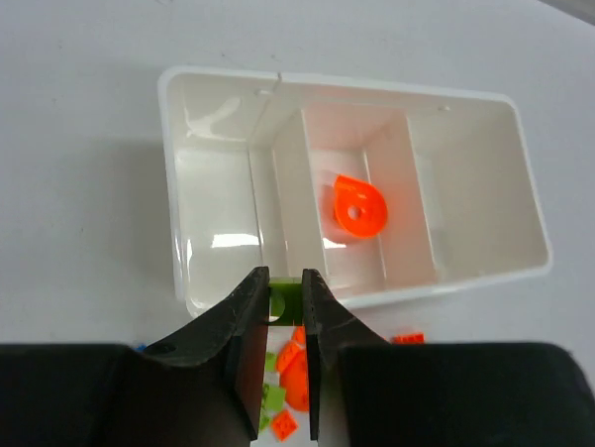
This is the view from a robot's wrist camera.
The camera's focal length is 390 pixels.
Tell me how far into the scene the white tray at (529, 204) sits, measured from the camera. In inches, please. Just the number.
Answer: 11.5
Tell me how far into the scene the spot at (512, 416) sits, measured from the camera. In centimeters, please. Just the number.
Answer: 2.9
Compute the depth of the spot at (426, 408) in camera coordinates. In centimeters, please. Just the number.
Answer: 3.0
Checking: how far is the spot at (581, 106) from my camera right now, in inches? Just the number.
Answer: 19.6
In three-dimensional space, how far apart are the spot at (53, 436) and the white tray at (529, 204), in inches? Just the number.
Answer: 13.0
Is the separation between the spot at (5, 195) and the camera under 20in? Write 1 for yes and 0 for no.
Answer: 1
